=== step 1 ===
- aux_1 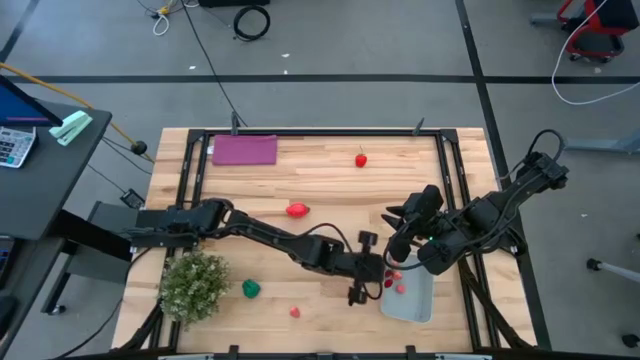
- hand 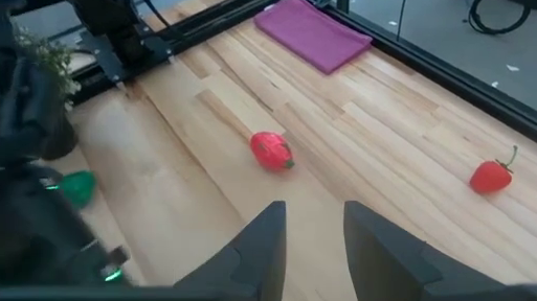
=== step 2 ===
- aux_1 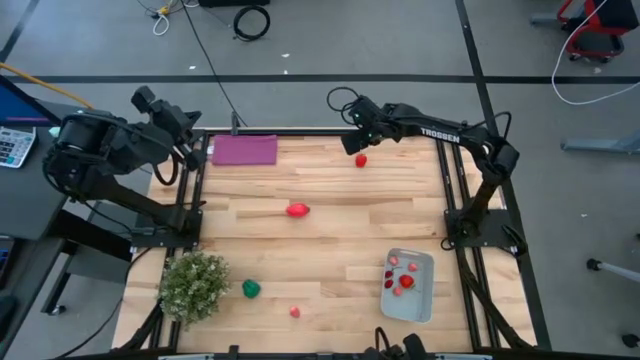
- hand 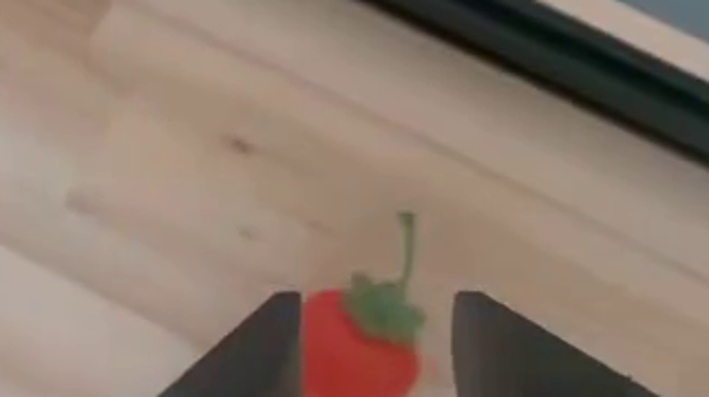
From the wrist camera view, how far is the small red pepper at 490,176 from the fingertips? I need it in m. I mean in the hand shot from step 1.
0.400
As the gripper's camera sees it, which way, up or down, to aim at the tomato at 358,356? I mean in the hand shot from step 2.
down
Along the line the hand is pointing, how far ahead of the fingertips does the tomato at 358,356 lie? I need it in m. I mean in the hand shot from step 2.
0.081
